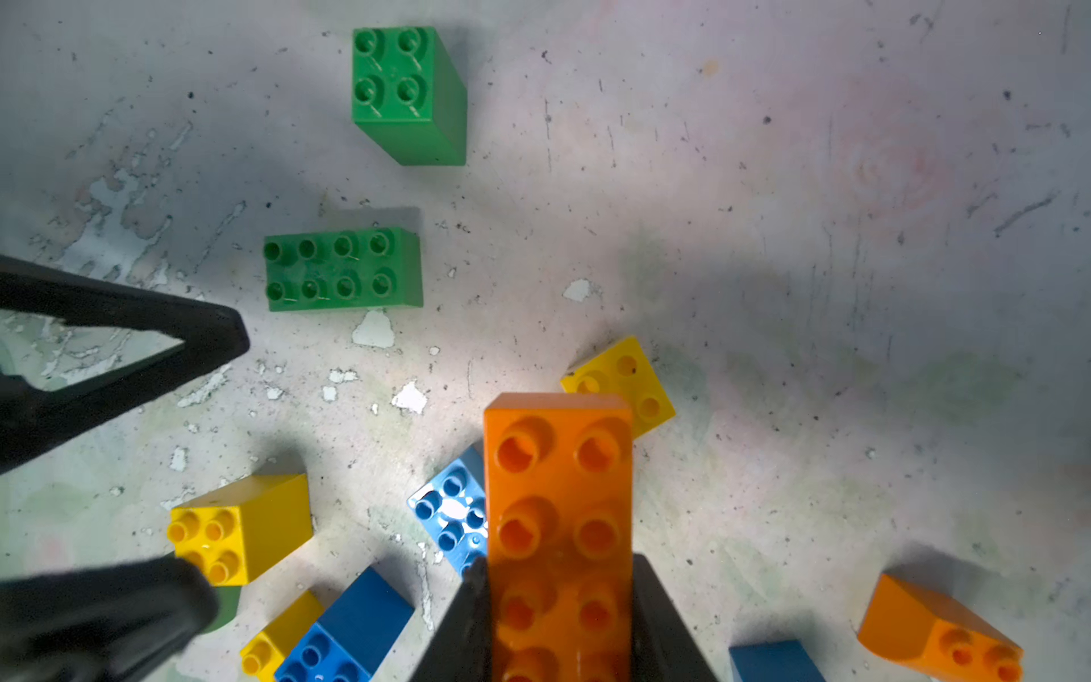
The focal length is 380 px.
Working up from the photo's lower edge, would the green base brick near (327, 271) be met sooner than the orange oblong lego brick near (558, 439)? Answer: no
From the camera's view, which side of the green base brick near (327, 271) should you push, right or left, to slide it toward the yellow square brick near (619, 373)? Answer: left
Where should a text box go to avoid covering the green base brick near (327, 271), right or left? Answer: right
